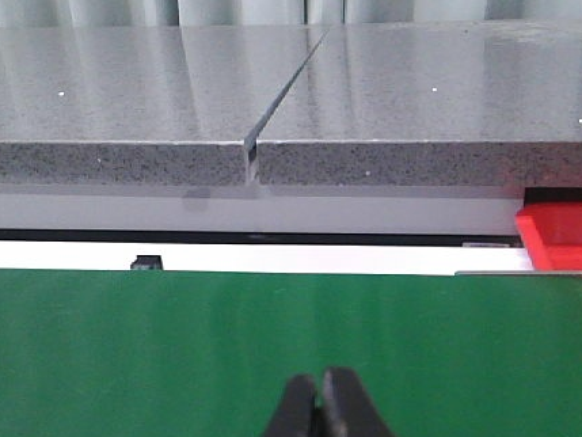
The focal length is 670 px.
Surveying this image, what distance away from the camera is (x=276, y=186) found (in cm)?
55.4

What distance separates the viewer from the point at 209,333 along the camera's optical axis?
340 mm

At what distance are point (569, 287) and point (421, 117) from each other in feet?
0.830

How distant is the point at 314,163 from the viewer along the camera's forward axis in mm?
539

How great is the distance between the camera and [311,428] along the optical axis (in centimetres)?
9.0

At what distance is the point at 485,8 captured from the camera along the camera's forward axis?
1.071 meters

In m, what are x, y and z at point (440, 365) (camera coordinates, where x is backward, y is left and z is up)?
(-0.306, -0.069, -0.068)

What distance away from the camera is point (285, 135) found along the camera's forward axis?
55.2cm

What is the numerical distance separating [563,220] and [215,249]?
0.290 m

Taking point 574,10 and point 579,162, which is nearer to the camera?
point 579,162

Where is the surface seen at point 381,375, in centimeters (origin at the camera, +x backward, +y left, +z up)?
(-30.2, -4.2, -7.2)

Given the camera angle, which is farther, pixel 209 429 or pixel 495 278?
pixel 495 278

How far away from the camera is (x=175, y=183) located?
1.853 feet

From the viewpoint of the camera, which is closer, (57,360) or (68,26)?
(57,360)

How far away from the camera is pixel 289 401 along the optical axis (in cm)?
9.9

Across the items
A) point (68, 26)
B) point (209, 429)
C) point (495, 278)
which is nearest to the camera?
point (209, 429)

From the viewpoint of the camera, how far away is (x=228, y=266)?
0.552m

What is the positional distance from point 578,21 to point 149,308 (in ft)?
2.872

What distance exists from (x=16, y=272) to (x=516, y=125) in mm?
388

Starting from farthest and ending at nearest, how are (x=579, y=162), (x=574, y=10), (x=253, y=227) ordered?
(x=574, y=10), (x=253, y=227), (x=579, y=162)

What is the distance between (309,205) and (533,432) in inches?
13.15

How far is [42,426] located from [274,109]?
1.358 feet

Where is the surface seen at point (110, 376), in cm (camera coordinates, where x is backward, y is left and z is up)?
(-31.3, 8.4, -7.4)
